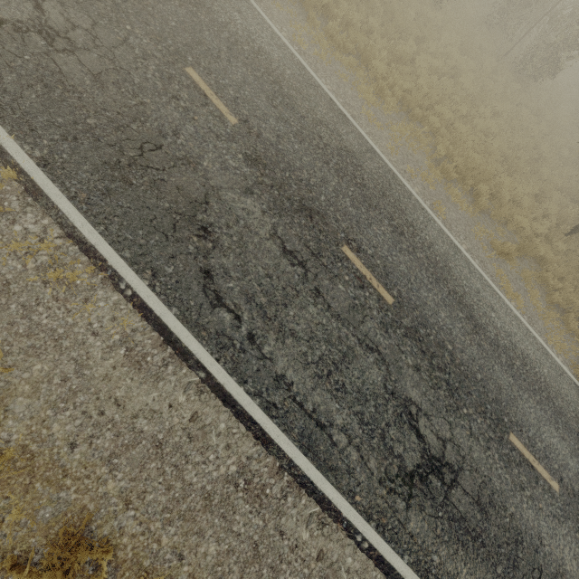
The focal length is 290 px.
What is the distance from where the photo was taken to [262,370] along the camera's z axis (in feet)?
15.7

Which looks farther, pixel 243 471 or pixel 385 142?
pixel 385 142

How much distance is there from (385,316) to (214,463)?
4188 millimetres

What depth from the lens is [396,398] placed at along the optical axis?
5.63 meters

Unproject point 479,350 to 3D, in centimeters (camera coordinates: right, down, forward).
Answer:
(468, 150, 711)

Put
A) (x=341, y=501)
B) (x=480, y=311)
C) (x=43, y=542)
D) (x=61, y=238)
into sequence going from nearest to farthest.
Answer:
1. (x=43, y=542)
2. (x=61, y=238)
3. (x=341, y=501)
4. (x=480, y=311)

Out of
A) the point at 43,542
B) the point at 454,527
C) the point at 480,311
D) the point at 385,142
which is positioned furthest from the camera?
the point at 385,142

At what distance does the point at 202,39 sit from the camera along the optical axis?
654cm

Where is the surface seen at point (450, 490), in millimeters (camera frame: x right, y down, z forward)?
(3064, 3819, 5492)

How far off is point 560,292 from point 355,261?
364 inches

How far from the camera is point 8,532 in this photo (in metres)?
3.21

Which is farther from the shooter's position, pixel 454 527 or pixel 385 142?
pixel 385 142

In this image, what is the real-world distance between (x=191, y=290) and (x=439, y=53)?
15.3 metres

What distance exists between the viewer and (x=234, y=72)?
21.8 ft

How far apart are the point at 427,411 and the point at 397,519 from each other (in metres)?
1.96

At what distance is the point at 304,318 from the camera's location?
535 cm

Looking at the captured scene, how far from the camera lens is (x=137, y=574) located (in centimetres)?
352

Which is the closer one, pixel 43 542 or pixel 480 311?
pixel 43 542

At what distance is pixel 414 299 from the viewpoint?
22.0 ft

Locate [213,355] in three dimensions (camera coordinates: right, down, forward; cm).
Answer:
(-119, 105, 455)

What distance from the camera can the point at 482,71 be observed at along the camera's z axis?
14.1 m

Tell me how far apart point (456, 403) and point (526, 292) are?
578 centimetres

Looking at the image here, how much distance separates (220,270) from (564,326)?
37.6ft
